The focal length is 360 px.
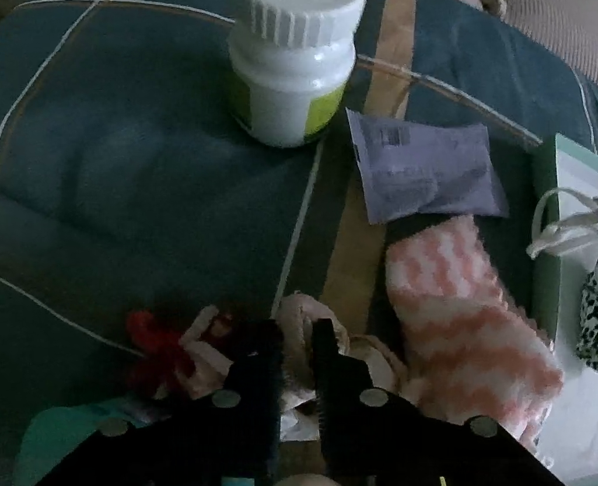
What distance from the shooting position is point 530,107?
0.729ft

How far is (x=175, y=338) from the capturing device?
144 millimetres

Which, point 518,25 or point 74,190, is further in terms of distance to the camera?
point 518,25

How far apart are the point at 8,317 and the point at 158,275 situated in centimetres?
9.5

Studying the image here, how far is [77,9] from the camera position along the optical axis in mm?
197

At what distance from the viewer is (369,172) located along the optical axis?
0.577ft

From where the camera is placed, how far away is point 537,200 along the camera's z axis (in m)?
0.194

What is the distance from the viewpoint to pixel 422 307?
5.63 inches

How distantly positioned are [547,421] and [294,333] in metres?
0.180

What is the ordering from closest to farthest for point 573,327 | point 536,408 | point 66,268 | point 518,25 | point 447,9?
point 536,408
point 66,268
point 573,327
point 447,9
point 518,25

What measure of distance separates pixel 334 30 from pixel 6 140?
0.204 metres

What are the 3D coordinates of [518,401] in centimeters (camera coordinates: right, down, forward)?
(8.0, 5.8, 10.3)

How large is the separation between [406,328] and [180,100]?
0.172 metres

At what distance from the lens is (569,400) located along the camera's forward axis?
0.547 feet

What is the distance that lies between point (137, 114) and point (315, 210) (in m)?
0.117

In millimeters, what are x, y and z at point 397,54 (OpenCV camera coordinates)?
(68, -129, 215)

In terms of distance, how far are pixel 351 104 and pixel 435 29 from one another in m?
0.117

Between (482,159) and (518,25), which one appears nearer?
(482,159)

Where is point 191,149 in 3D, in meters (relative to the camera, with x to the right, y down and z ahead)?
(-0.058, -0.051, 0.183)

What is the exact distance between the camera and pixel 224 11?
0.212 meters

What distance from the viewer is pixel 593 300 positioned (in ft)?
0.540

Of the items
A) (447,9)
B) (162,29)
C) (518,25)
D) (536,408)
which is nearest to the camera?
(536,408)

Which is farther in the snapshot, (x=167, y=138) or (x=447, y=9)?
(x=447, y=9)
